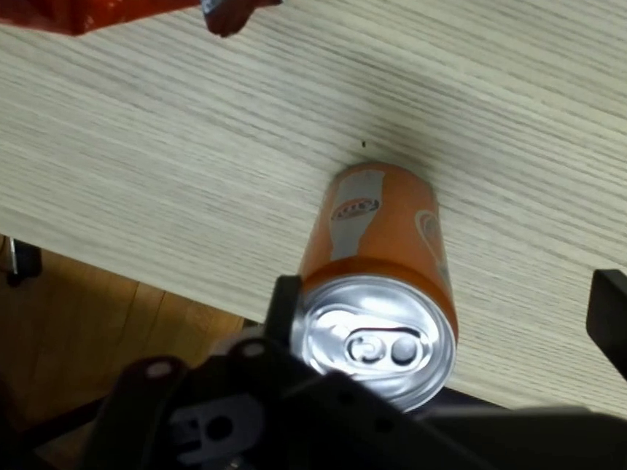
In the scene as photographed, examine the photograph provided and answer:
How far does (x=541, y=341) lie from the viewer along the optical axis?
0.897 ft

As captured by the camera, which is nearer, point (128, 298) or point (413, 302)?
point (413, 302)

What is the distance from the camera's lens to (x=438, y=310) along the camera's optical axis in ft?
0.51

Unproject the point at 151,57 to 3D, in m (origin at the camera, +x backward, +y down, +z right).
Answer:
(-0.240, -0.078, -0.071)

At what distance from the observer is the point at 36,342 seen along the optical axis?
1.32 meters

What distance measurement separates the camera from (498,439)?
8.6 centimetres

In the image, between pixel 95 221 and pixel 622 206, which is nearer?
pixel 622 206

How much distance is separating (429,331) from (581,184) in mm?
127

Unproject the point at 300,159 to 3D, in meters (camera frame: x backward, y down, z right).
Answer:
(-0.250, -0.035, -0.006)

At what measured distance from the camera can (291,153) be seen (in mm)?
249

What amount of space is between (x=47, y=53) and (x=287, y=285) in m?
0.18

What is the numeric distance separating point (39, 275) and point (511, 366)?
3.905 ft

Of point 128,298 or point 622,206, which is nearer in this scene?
point 622,206

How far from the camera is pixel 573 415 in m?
0.09

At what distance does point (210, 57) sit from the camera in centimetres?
23.6

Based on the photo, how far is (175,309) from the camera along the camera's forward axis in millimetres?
1219

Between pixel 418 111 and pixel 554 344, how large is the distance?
5.66 inches

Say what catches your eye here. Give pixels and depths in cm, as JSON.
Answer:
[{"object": "orange can", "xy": [378, 218], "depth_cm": 18.6}, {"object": "shiny silver lid", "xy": [378, 360], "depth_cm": 16.6}]
